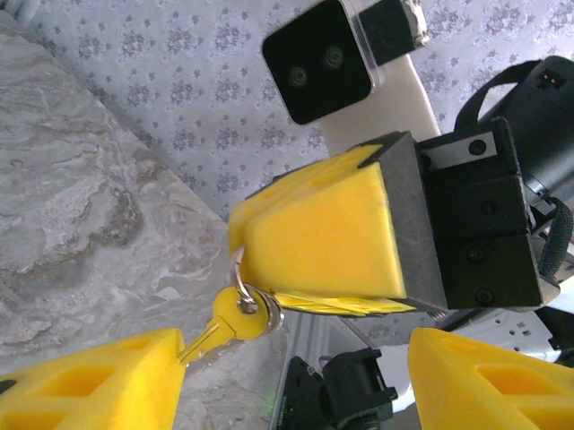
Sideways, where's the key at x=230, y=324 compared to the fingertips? left: 1.6 cm
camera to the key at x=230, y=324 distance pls about 8.5 cm
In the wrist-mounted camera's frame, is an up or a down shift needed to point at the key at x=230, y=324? up
